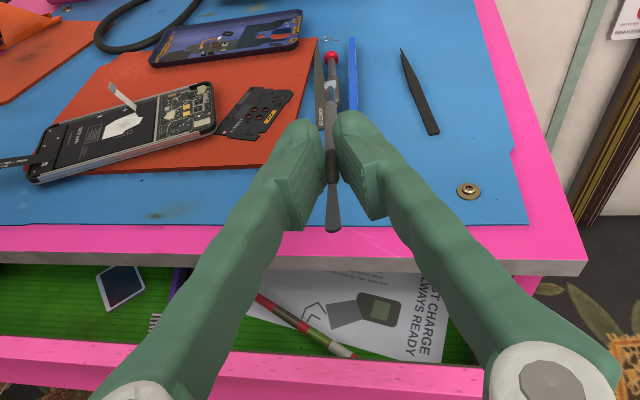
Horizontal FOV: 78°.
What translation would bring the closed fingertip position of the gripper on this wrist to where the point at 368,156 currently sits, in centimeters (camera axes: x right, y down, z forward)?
(1.2, 0.8, -3.8)

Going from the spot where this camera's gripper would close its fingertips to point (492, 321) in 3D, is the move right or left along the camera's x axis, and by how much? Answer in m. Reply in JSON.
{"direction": "right", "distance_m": 0.030}

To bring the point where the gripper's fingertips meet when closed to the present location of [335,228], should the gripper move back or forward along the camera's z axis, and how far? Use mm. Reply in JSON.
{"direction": "back", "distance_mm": 47}

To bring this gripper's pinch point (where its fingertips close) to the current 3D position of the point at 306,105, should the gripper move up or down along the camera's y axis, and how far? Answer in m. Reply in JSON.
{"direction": "up", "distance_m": 0.059}

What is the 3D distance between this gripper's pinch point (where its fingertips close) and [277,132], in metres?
0.150

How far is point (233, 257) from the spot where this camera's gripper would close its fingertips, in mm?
80

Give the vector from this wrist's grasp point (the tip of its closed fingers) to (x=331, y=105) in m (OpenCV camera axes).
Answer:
(0.002, -0.031, 0.050)

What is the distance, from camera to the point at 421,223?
0.108 metres

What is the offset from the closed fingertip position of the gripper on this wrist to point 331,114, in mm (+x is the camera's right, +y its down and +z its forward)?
(2, -23, 37)

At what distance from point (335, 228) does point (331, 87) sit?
0.152m

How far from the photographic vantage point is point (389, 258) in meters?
0.234

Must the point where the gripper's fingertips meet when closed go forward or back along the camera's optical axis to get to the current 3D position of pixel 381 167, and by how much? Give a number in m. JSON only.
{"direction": "back", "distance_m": 0.041}

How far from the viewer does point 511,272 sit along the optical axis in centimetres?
23.0

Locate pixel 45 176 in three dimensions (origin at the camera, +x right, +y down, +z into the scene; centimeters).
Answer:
(-22.0, -1.9, 31.7)

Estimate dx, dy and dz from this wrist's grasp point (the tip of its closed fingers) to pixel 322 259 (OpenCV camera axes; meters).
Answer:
(-0.003, 0.060, 0.069)

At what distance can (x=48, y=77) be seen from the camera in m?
0.463

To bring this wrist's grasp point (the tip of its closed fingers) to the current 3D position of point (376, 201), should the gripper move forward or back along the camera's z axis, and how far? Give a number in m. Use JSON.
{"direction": "back", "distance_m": 0.032}

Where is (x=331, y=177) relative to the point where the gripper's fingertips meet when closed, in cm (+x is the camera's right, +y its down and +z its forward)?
(0.0, 1.4, -2.0)

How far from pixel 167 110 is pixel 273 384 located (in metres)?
0.249
